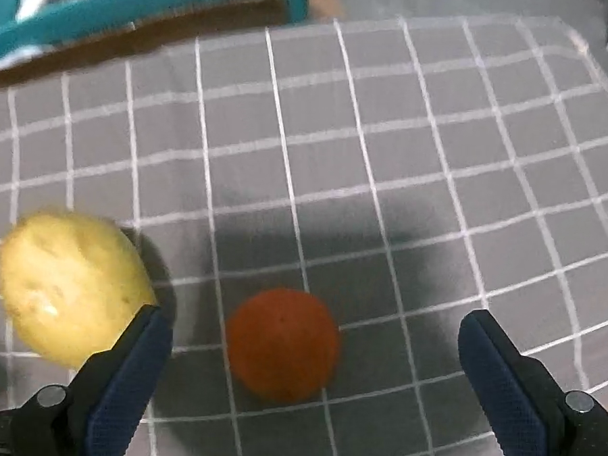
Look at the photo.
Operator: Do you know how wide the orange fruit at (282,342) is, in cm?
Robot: 4.3 cm.
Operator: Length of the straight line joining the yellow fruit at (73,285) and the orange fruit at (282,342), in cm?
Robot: 7.9 cm.
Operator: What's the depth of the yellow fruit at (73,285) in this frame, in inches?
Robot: 5.2 in.
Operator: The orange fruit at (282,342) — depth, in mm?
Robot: 142 mm.
